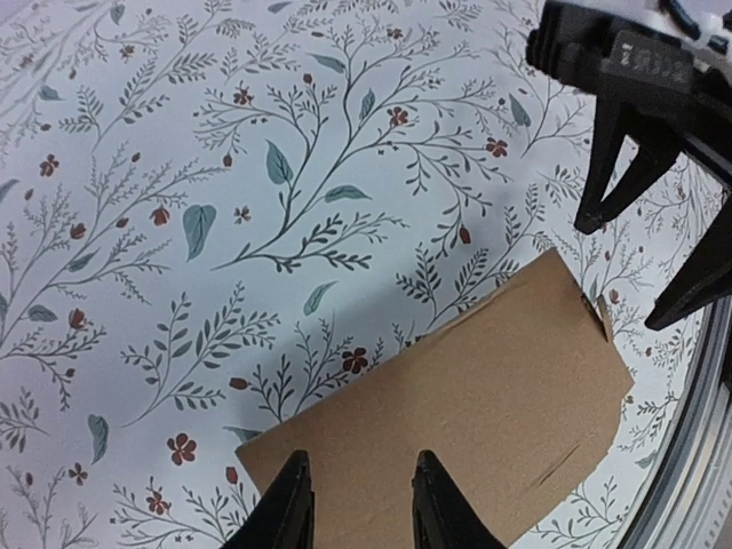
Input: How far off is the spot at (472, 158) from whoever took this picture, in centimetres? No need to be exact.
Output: 26 centimetres
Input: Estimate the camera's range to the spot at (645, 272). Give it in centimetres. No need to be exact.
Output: 26 centimetres
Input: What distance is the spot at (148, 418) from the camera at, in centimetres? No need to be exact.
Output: 17 centimetres
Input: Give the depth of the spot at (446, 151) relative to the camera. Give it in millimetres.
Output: 253 millimetres
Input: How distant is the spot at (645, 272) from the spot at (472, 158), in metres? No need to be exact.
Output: 0.18 metres
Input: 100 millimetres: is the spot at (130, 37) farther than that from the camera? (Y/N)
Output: Y
